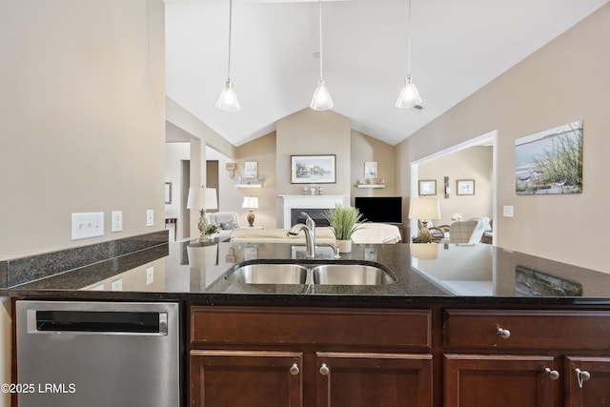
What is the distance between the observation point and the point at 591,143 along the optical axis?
2127 millimetres

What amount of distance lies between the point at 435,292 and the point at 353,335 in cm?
32

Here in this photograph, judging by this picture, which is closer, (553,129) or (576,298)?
(576,298)

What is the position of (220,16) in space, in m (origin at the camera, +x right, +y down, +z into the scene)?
(-0.84, -1.86, 2.79)

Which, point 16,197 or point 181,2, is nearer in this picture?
point 16,197

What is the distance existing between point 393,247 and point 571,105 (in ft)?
6.31

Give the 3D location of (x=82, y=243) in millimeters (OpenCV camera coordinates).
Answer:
(-1030, 185, 1298)

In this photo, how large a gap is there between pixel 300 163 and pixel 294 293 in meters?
6.13

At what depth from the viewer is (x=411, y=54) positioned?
3383 mm

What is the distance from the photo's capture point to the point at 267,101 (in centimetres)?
553

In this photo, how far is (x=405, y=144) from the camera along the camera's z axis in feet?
22.0

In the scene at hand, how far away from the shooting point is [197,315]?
955mm

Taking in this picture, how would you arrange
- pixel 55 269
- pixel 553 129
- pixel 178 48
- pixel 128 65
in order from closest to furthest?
1. pixel 55 269
2. pixel 128 65
3. pixel 553 129
4. pixel 178 48

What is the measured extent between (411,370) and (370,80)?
4425 millimetres

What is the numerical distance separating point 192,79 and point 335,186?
4.09 meters

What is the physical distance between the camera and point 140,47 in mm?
1684

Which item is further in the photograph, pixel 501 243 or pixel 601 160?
pixel 501 243

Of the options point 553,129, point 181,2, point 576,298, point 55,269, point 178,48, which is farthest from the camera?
point 178,48

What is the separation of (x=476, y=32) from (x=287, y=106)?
4.13m

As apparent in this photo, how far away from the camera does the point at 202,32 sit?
9.70 ft

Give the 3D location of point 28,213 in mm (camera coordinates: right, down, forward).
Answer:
(-1030, 35, 1044)

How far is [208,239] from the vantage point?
8.66 feet

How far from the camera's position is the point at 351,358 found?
0.95m
